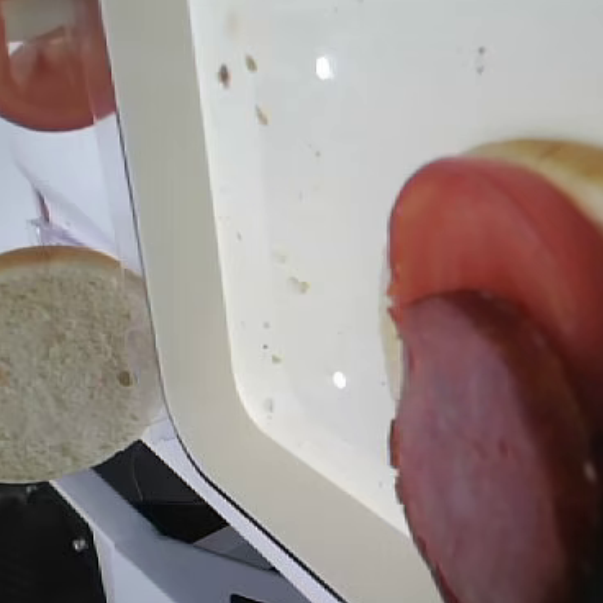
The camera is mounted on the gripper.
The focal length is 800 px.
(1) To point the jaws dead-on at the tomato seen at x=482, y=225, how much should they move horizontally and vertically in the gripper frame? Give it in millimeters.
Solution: Move 31 millimeters to the right and 42 millimeters up.
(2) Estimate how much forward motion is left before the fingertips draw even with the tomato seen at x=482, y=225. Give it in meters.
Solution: About 0.033 meters, forward only.
